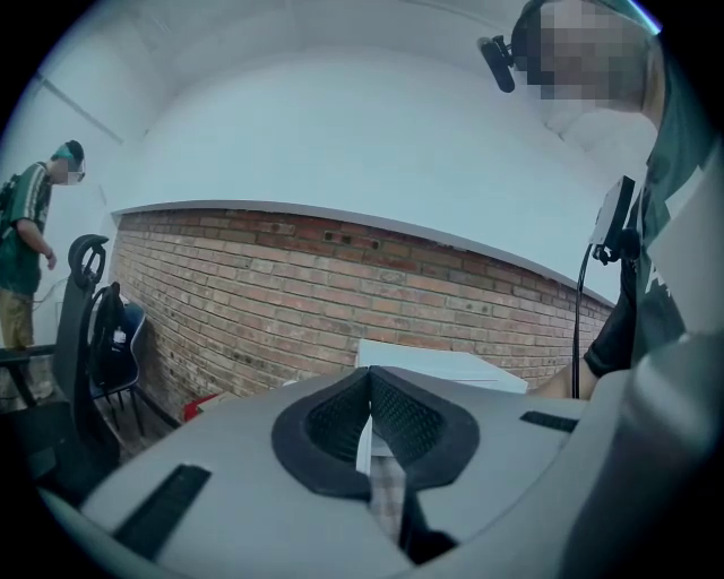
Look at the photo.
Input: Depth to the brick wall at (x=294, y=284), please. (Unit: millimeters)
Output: Around 668 mm
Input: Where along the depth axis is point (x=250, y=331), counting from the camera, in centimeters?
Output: Around 64.7 cm
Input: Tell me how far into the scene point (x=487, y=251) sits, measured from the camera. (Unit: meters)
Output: Around 0.610 m
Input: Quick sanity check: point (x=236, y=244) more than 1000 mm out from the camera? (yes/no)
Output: No
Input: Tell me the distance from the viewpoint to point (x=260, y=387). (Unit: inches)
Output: Around 24.7 in
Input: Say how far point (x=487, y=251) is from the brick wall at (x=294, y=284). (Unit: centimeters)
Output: Around 80.3 cm
